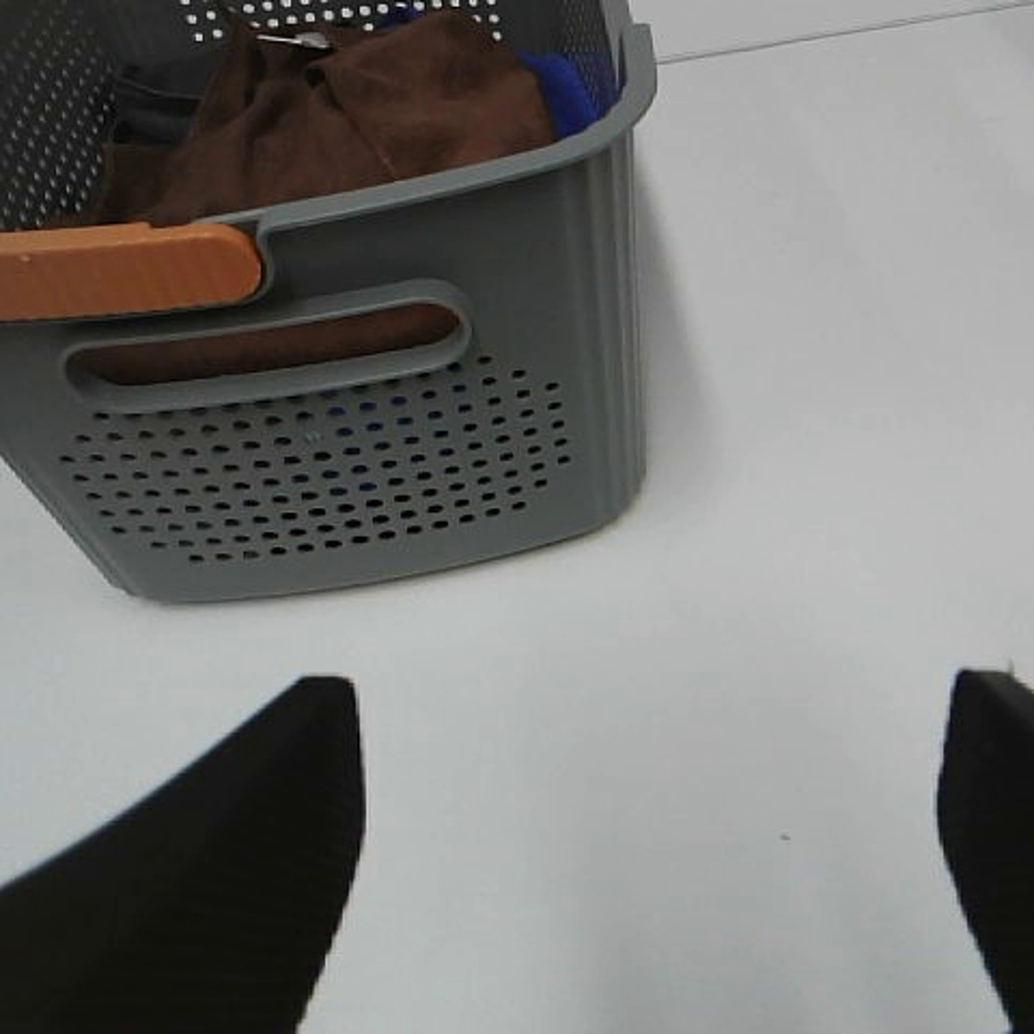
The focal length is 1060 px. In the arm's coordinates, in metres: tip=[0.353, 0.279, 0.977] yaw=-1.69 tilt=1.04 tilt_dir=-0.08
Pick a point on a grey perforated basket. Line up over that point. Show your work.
Grey perforated basket: at (375, 462)
Going straight down, the gripper lands: below the image
Offset right in the image ≈ -0.104 m
Offset up in the image ≈ 0.186 m
Image right, in the arm's axes = (cos(yaw), sin(yaw)) = (cos(-1.69), sin(-1.69)) = (-0.119, -0.993)
Image up, in the arm's axes = (-sin(yaw), cos(yaw)) = (0.993, -0.119)
Move = offset right × image right + offset up × image up = -0.104 × (-0.119, -0.993) + 0.186 × (0.993, -0.119) = (0.197, 0.081) m
New position = tip + move = (0.353, 0.279) + (0.197, 0.081) = (0.550, 0.360) m
Distance to move = √(0.197² + 0.081²) = 0.213 m
Already lined up (within 0.02 m)? 0.213 ≥ 0.02, so no
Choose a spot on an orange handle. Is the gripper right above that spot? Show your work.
Orange handle: at (106, 270)
Going straight down, the gripper lands: below the image
Offset right in the image ≈ -0.147 m
Offset up in the image ≈ 0.170 m
Image right, in the arm's axes = (cos(yaw), sin(yaw)) = (cos(-1.69), sin(-1.69)) = (-0.119, -0.993)
Image up, in the arm's axes = (-sin(yaw), cos(yaw)) = (0.993, -0.119)
Move = offset right × image right + offset up × image up = -0.147 × (-0.119, -0.993) + 0.170 × (0.993, -0.119) = (0.186, 0.126) m
New position = tip + move = (0.353, 0.279) + (0.186, 0.126) = (0.539, 0.405) m
Distance to move = √(0.186² + 0.126²) = 0.225 m
Lined up (within 0.02 m)? 0.225 ≥ 0.02, so no
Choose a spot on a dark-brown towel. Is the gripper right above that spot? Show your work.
Dark-brown towel: at (330, 121)
Going straight down, the gripper lands: below the image
Offset right in the image ≈ -0.140 m
Offset up in the image ≈ 0.349 m
Image right, in the arm's axes = (cos(yaw), sin(yaw)) = (cos(-1.69), sin(-1.69)) = (-0.119, -0.993)
Image up, in the arm's axes = (-sin(yaw), cos(yaw)) = (0.993, -0.119)
Move = offset right × image right + offset up × image up = -0.140 × (-0.119, -0.993) + 0.349 × (0.993, -0.119) = (0.363, 0.097) m
New position = tip + move = (0.353, 0.279) + (0.363, 0.097) = (0.716, 0.376) m
Distance to move = √(0.363² + 0.097²) = 0.376 m
Lined up (within 0.02 m)? 0.376 ≥ 0.02, so no
